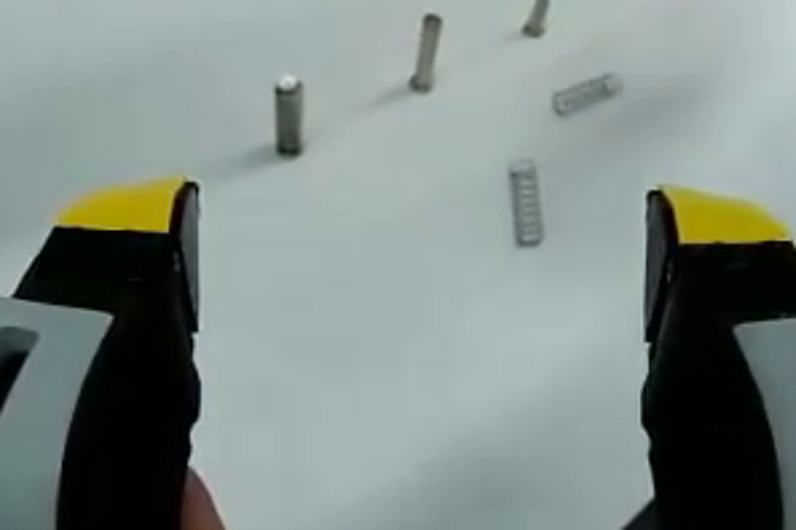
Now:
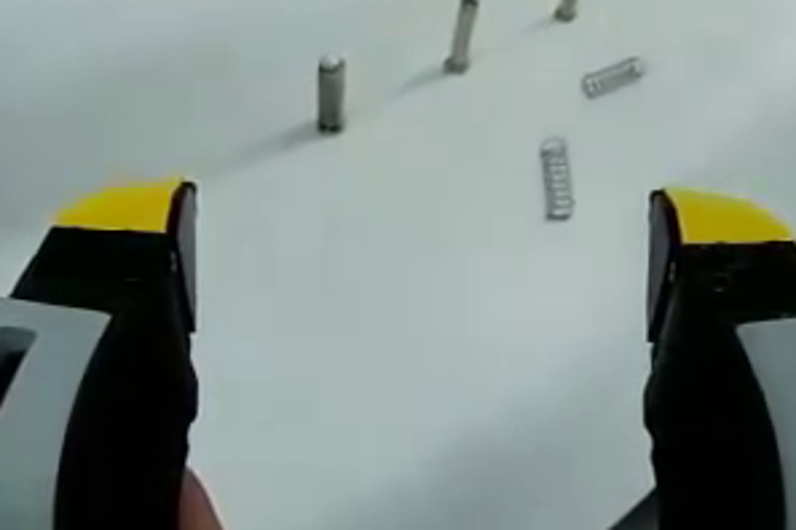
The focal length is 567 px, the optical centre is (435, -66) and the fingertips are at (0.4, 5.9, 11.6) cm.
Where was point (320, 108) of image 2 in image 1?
[278, 131]
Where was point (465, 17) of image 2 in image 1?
[428, 34]
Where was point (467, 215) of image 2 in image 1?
[434, 240]
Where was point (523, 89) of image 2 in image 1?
[491, 108]
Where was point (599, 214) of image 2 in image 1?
[573, 233]
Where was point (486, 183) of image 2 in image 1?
[453, 206]
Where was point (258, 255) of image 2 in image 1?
[222, 280]
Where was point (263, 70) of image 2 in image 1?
[223, 87]
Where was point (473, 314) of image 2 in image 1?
[443, 340]
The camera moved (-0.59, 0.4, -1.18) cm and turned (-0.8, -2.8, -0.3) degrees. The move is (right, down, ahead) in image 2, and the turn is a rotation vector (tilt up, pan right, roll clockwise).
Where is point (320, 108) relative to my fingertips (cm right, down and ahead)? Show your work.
In image 1: (278, 131)
Lens distortion: too large to triangulate
Depth ~ 31.0 cm
Right of the camera ~ -6.6 cm
Down from the camera ~ 10.0 cm
From the fingertips = (right, down, depth) - fingertips = (-6.6, 10.0, 31.0) - (0.4, 5.9, 11.6) = (-7.0, 4.1, 19.4) cm
Is that point where the fingertips would close? no
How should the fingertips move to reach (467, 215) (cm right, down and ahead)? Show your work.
In image 1: (434, 240)
Lens distortion: too large to triangulate
Depth ~ 28.2 cm
Right of the camera ~ 1.8 cm
Down from the camera ~ 15.3 cm
From the fingertips = (right, down, depth) - fingertips = (1.8, 15.3, 28.2) - (0.4, 5.9, 11.6) = (1.4, 9.4, 16.6) cm
Is that point where the fingertips would close? no
